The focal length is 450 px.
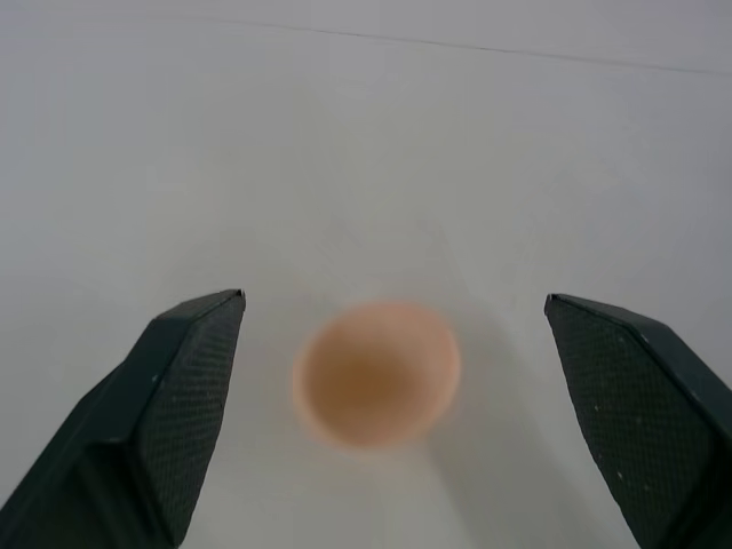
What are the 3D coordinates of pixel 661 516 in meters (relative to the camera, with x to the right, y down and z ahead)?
(0.043, 0.035, 0.065)

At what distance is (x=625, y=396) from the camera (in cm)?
7.2

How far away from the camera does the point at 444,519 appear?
0.353 ft

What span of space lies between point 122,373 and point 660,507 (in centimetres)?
8.0

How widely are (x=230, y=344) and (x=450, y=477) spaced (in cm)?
6.3

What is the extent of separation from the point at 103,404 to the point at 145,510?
16 mm

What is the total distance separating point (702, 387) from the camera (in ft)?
0.203

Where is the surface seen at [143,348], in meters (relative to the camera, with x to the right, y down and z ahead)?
(-0.033, 0.011, 0.068)

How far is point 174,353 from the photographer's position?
66 millimetres

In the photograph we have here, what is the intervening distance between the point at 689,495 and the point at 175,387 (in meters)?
0.073

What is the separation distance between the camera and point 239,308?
98 millimetres

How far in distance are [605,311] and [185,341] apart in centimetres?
7.2

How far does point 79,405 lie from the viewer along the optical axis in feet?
0.199

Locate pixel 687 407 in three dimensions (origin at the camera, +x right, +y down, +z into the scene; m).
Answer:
(0.044, 0.018, 0.060)

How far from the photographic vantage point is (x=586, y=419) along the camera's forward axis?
0.277 ft

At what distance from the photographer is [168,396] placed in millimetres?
64

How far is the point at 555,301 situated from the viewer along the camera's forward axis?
0.098 meters
